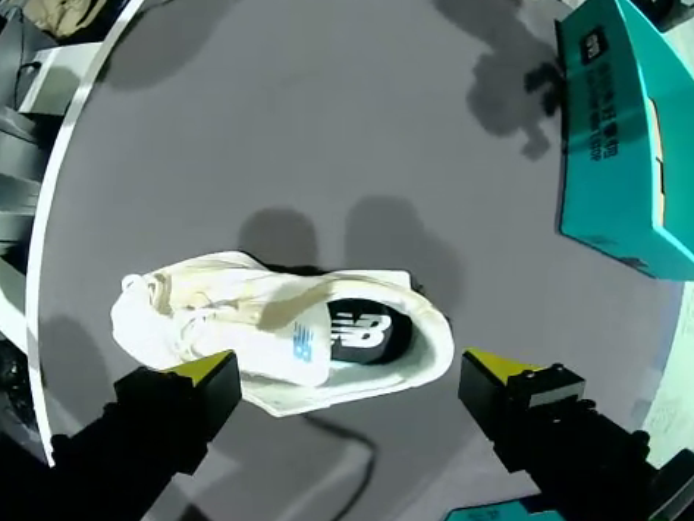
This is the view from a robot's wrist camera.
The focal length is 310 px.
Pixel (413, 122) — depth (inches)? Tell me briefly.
Roughly 11.4 inches from the viewpoint.
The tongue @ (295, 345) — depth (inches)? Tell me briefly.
Roughly 7.7 inches from the viewpoint.
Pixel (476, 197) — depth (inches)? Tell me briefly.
Roughly 11.8 inches from the viewpoint.
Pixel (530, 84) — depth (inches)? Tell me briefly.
Roughly 11.9 inches from the viewpoint.
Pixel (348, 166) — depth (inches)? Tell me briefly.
Roughly 11.3 inches from the viewpoint.
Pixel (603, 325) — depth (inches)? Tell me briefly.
Roughly 12.8 inches from the viewpoint.
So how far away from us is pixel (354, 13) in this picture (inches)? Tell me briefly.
Close to 11.0 inches.
